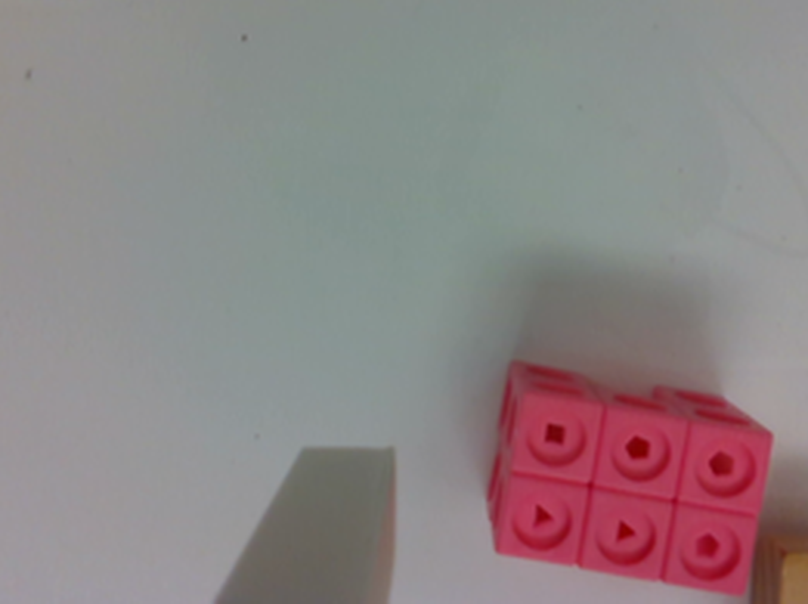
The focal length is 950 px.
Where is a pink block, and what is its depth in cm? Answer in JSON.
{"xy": [626, 531], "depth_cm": 22.4}
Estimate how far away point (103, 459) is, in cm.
25.8
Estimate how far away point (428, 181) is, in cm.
25.5
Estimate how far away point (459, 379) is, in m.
0.26
